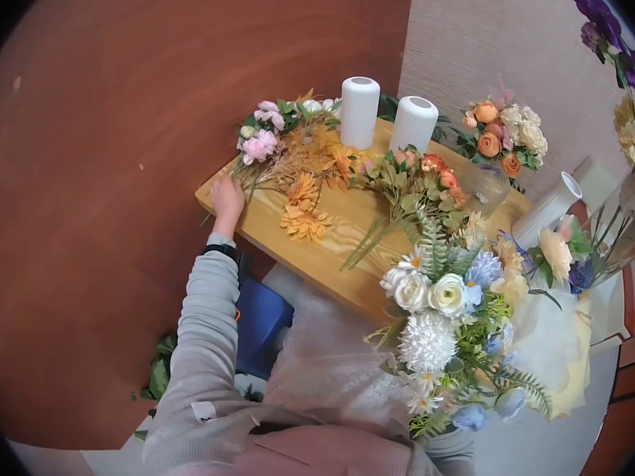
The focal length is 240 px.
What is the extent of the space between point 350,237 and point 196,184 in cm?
43.8

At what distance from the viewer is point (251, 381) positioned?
954 mm

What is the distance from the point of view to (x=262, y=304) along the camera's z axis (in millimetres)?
721

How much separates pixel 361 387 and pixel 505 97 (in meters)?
0.690

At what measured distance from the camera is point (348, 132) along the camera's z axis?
61.7 cm

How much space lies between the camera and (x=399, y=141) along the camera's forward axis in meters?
0.497

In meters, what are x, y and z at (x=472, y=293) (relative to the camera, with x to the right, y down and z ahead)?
(0.134, 0.048, 0.177)

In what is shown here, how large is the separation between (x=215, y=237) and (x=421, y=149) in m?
0.470

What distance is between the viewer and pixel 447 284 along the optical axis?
0.602ft

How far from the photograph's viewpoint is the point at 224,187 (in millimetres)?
504

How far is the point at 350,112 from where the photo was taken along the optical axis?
1.847ft

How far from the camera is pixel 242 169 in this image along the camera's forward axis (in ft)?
2.023

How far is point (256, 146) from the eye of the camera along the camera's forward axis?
529 mm

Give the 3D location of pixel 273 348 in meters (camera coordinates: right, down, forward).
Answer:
(-0.148, 0.367, 0.744)

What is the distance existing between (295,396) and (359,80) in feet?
2.507

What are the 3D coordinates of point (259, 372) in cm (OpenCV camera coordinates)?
(-19.5, 44.5, 70.1)

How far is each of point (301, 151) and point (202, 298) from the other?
16.79 inches

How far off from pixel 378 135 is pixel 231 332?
0.694 metres
